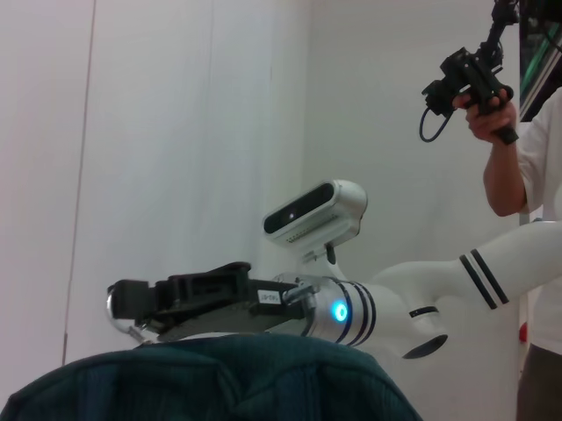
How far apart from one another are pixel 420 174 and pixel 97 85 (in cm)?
105.6

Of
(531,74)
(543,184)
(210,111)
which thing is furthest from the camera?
(531,74)

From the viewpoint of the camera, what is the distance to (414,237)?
1.51m

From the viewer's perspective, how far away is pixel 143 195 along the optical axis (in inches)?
31.37

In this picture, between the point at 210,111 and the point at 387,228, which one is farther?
the point at 387,228

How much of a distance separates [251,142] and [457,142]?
0.65 m

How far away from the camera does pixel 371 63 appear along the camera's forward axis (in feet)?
5.29

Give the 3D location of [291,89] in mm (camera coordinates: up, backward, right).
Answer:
(343, -1490, 43)

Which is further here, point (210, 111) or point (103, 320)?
point (210, 111)

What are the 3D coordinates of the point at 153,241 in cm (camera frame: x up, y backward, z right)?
(-4.4, -82.7, -18.9)

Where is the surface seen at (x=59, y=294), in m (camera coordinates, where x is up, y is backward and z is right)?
(-0.096, -0.637, -0.255)

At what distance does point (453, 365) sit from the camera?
4.766ft

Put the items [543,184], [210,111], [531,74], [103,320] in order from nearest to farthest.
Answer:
[103,320] → [210,111] → [543,184] → [531,74]

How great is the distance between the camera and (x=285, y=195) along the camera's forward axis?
146.4 cm

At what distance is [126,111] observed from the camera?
0.76 metres

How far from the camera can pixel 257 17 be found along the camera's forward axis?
1244 mm

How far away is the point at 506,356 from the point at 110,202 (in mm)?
1166

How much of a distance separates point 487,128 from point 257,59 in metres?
0.54

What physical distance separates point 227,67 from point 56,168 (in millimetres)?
544

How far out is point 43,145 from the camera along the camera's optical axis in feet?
1.99

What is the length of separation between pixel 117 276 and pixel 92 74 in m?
0.27

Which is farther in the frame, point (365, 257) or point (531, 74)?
point (531, 74)

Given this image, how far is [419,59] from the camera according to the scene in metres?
1.59
